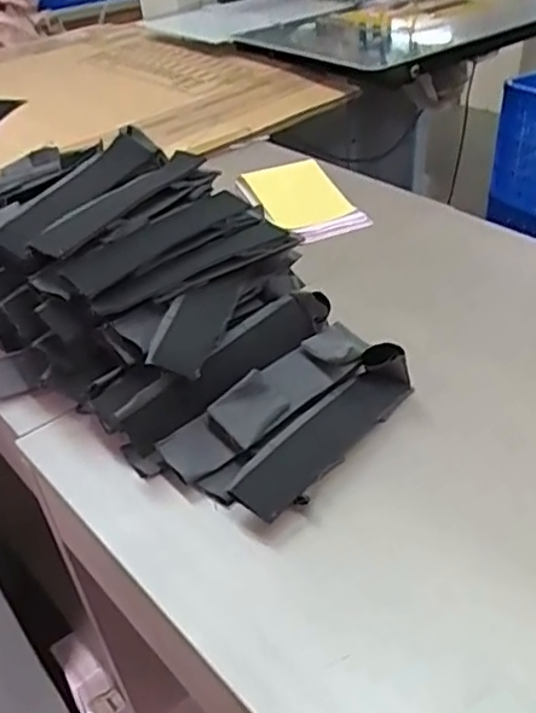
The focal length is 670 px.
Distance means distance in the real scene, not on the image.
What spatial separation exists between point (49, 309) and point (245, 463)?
21.2 cm

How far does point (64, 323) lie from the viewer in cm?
56.5

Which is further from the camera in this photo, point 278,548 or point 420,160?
point 420,160

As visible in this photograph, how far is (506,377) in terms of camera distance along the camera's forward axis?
642 mm

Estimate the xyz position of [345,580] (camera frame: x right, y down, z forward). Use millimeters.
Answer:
(58, 167, 495)

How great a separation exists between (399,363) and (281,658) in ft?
0.812

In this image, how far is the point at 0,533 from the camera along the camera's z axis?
1.132 metres

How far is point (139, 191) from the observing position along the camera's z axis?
619 millimetres

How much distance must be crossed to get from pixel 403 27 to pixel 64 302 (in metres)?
1.181

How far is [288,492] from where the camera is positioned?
1.591 ft

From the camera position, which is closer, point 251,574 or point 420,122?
point 251,574

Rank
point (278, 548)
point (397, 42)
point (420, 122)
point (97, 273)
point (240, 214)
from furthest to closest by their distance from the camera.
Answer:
point (420, 122)
point (397, 42)
point (240, 214)
point (97, 273)
point (278, 548)

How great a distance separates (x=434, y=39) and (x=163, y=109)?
2.208ft

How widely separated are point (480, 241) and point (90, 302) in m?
0.456

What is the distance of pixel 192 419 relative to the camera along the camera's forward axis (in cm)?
53.8

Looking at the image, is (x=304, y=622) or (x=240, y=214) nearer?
(x=304, y=622)

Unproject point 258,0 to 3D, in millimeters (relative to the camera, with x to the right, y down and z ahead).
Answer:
(-21, -799, 1545)

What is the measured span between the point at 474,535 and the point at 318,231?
0.431 metres

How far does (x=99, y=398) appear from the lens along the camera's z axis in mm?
561

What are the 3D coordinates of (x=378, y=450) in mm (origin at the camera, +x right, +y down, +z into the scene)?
(90, 77, 543)

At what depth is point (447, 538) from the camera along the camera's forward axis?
539mm

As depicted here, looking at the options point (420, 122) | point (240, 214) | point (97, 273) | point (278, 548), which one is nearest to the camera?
point (278, 548)

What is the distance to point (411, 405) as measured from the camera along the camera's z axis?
1.915ft
